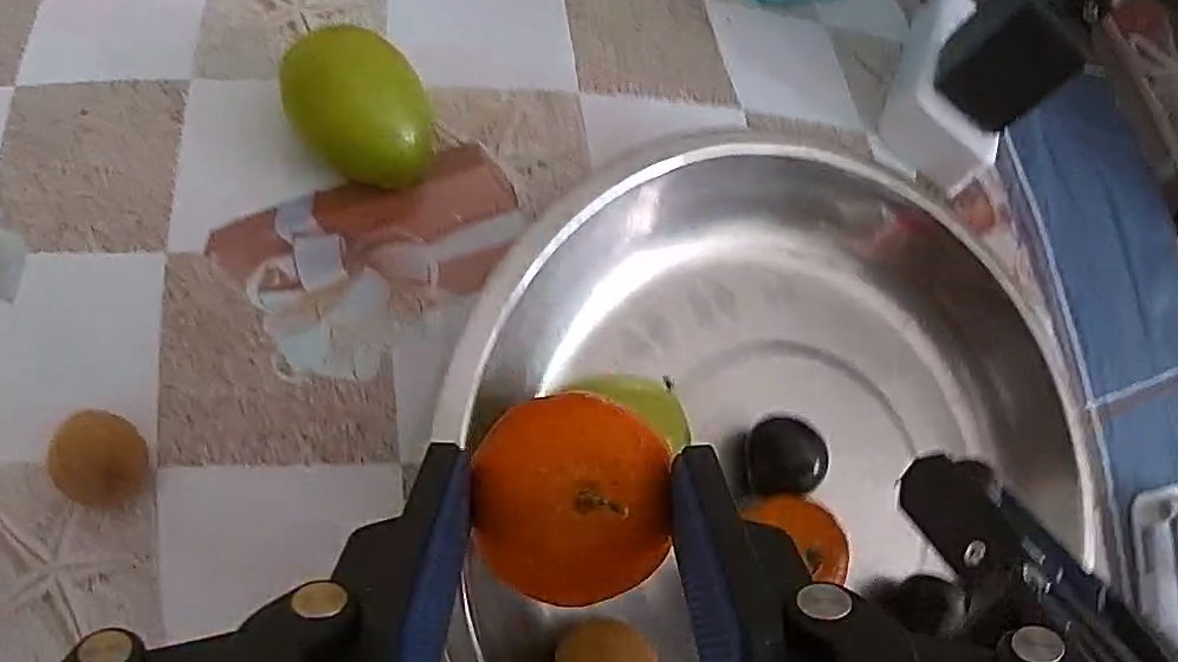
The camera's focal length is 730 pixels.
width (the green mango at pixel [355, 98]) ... 0.037 m
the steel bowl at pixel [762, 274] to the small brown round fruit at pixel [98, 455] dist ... 0.210 m
